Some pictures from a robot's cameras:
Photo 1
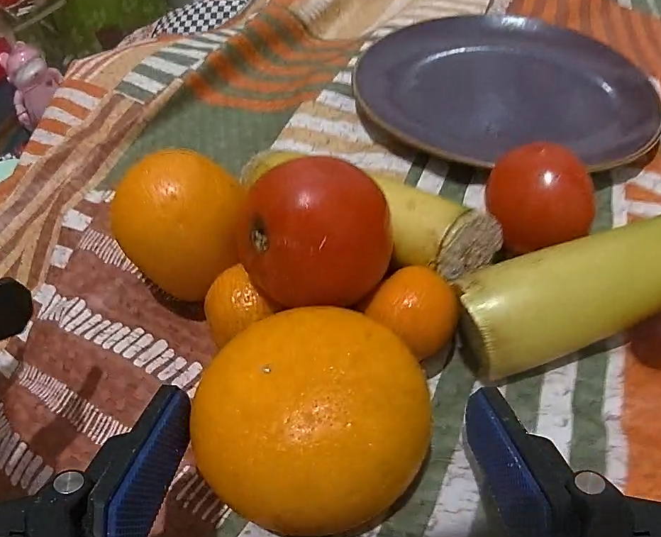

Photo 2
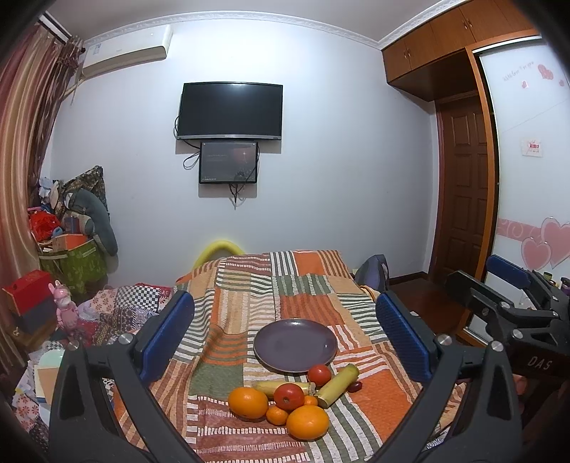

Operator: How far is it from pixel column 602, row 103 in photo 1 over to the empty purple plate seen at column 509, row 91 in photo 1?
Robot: Roughly 6.1 cm.
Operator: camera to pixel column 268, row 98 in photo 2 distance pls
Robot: 135.8 cm or so.
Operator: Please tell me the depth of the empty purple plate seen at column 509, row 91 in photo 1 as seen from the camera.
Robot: About 24.3 cm from the camera.
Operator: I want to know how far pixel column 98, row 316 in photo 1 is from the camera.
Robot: The depth is 17.4 cm.
